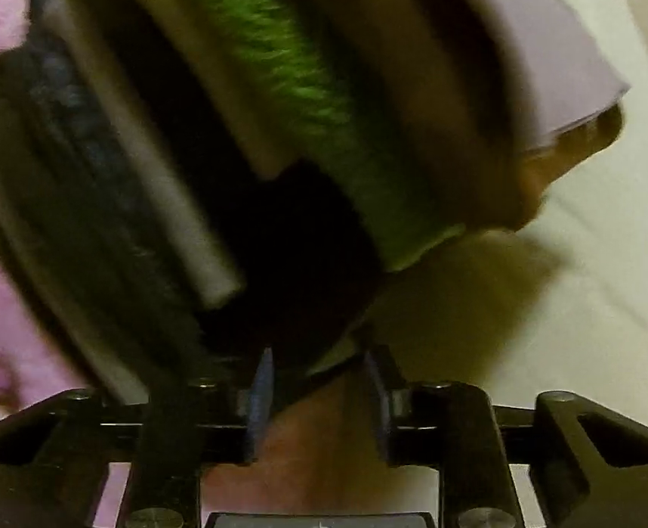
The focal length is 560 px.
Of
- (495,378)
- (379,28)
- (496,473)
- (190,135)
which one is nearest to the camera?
(496,473)

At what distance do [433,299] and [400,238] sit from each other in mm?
231

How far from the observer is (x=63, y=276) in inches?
13.00

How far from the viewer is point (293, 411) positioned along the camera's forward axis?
0.45m

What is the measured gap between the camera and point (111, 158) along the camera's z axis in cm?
30.4

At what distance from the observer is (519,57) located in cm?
18.6

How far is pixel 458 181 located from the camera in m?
0.21

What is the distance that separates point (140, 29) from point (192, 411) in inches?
9.85

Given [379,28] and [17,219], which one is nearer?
[379,28]

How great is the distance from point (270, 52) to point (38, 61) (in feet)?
0.60

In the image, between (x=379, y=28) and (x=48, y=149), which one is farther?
(x=48, y=149)

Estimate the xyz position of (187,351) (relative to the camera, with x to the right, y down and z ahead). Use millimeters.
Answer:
(-73, 48, 299)

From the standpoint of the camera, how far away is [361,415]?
454mm

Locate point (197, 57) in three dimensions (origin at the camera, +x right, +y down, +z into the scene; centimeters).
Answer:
(-6.0, -9.8, 25.2)

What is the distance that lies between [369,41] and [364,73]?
0.054ft

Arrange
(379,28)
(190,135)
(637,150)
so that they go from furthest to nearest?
(637,150) → (190,135) → (379,28)

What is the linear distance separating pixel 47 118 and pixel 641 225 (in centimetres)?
46.3

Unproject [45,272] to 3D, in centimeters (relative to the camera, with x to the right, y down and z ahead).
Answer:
(-17.8, 0.8, 33.5)

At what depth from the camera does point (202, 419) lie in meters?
0.09

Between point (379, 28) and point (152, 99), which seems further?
point (152, 99)

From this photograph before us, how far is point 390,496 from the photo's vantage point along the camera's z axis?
0.39 m

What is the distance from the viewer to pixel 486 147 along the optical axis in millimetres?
200

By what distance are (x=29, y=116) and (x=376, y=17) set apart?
0.24 meters
